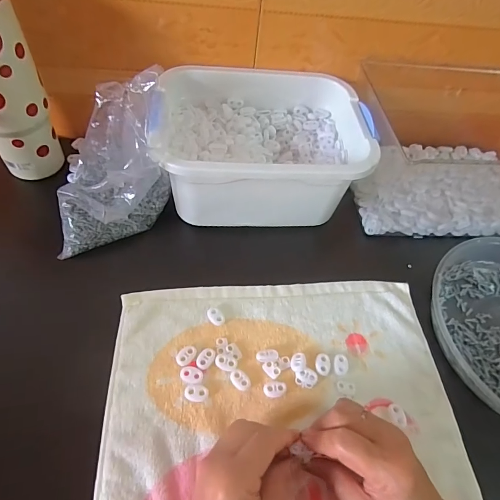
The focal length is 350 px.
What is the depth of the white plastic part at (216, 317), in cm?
38.4
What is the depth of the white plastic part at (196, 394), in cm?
33.8
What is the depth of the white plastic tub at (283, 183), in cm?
45.8
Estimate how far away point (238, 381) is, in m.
0.35
